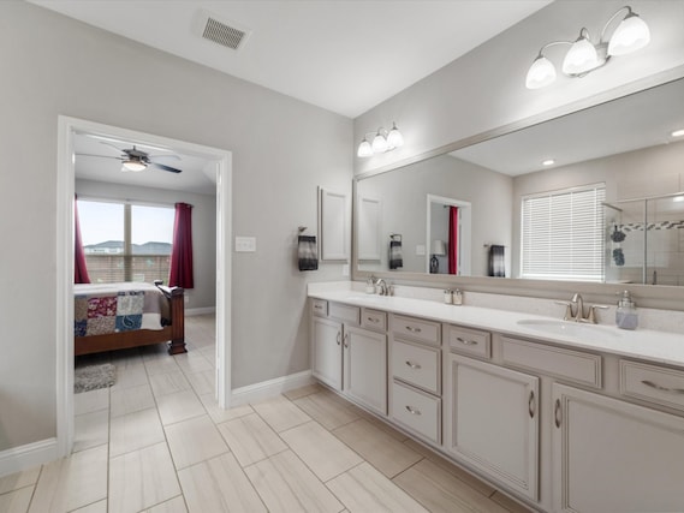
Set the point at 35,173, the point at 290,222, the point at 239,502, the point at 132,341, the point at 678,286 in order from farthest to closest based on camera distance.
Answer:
the point at 132,341 → the point at 290,222 → the point at 35,173 → the point at 239,502 → the point at 678,286

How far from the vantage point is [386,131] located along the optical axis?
2885 millimetres

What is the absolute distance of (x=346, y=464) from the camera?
1.85m

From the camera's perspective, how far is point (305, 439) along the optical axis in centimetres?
212

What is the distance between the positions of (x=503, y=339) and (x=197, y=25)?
261 cm

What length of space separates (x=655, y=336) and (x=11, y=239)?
131 inches

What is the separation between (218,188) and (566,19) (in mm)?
2593

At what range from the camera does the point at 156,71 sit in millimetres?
2275

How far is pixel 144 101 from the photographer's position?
223 cm

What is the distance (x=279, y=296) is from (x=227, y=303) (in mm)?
456

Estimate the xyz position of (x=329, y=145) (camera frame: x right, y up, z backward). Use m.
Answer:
(-0.11, 1.11, -3.12)

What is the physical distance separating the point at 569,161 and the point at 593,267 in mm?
612

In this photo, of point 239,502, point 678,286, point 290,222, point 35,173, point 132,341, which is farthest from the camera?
point 132,341

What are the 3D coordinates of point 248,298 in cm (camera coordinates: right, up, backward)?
(-78, -35, -266)

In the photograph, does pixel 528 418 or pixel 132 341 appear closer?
pixel 528 418

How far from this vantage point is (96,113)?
2.07 m

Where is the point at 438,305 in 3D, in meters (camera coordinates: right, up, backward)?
(0.71, -0.36, -2.23)

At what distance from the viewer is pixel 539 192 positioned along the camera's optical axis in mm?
1843

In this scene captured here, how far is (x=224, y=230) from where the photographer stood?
2.53 meters

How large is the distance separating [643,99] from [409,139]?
1.53 metres

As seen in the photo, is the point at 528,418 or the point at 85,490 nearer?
the point at 528,418

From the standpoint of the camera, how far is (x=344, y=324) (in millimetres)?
2517

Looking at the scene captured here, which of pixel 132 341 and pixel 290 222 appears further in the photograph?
pixel 132 341
